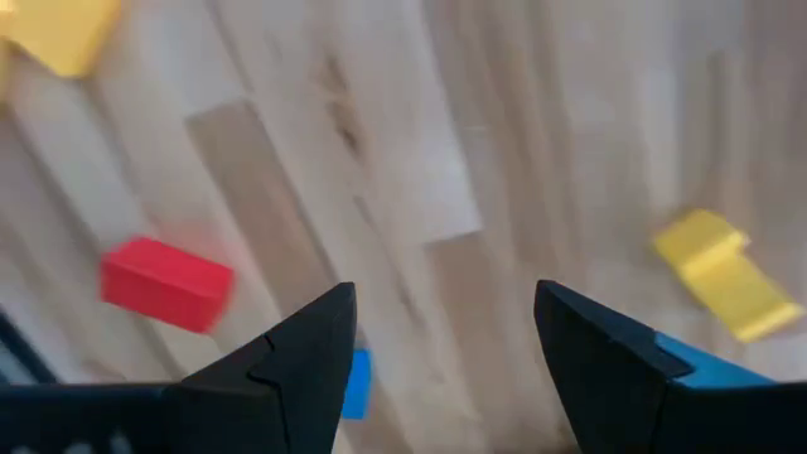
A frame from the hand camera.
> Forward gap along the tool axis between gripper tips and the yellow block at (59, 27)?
Around 11 centimetres to go.
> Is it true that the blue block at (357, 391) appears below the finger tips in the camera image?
Yep.
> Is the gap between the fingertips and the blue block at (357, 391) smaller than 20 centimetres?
Yep
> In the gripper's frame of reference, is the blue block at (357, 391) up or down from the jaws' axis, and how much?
For the arm to point straight at the blue block at (357, 391), its up/down shift in the gripper frame is 12 centimetres down.
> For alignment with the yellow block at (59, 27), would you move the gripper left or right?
My answer: left.
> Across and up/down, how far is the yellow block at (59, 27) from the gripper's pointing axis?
Shift 17 centimetres to the left and 8 centimetres up.
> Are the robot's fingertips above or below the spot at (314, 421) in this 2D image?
In the 2D image, the robot's fingertips are above the spot at (314, 421).
